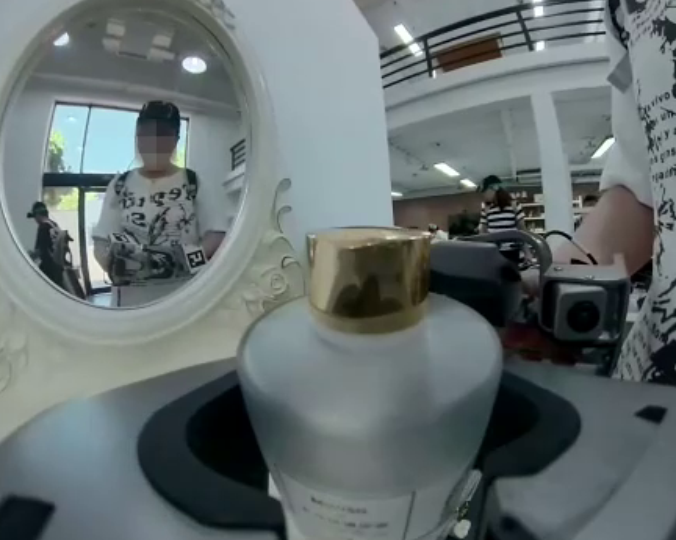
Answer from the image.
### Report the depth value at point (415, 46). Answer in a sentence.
Its depth is about 231 cm.

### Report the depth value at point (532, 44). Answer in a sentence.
Its depth is about 142 cm.

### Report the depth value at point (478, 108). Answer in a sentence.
Its depth is about 206 cm.

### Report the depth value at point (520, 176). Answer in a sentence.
Its depth is about 389 cm.

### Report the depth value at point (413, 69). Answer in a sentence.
Its depth is about 245 cm.

